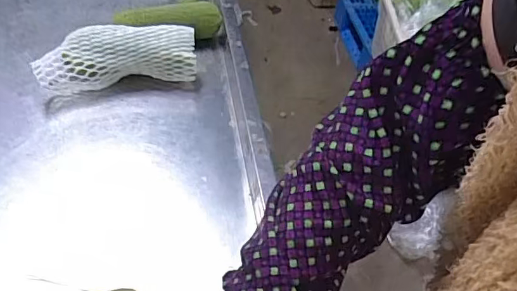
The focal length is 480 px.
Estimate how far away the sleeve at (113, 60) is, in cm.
68.9
